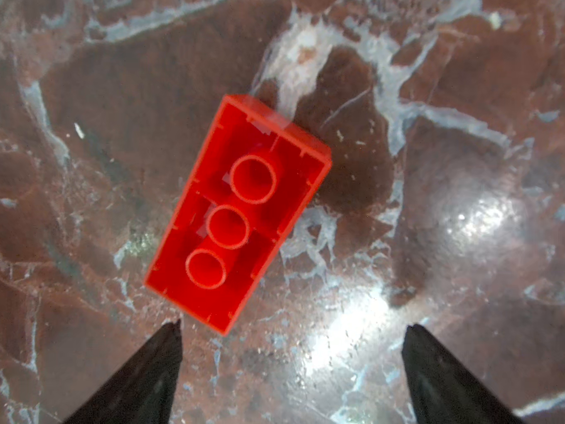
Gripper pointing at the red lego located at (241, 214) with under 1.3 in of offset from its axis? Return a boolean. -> False
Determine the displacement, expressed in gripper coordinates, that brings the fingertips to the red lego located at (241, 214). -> Left by 0.5 in, up by 1.7 in, forward by 0.2 in
